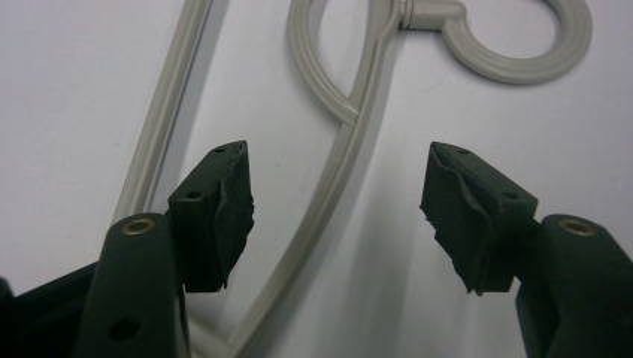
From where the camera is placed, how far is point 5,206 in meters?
0.152

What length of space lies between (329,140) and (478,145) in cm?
6.4

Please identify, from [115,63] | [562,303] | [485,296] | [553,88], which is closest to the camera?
[562,303]

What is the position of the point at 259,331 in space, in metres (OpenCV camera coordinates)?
(-0.022, 0.058, 0.123)

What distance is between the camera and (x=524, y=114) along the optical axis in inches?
5.48

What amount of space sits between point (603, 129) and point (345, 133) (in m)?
0.107

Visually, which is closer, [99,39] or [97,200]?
[97,200]

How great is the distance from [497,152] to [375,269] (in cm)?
7.1

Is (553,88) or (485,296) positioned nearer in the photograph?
(485,296)

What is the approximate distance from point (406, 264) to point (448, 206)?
45 millimetres

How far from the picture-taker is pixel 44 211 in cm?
15.0

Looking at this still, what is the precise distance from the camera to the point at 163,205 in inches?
5.67

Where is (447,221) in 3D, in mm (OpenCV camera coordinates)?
(36, 12, 89)

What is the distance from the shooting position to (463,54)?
0.150 metres

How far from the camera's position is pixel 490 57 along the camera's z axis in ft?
0.484

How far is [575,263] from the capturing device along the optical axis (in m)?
0.061

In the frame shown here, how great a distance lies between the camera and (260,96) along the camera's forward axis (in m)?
0.157

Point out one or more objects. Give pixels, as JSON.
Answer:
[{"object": "hanger", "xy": [339, 172]}]
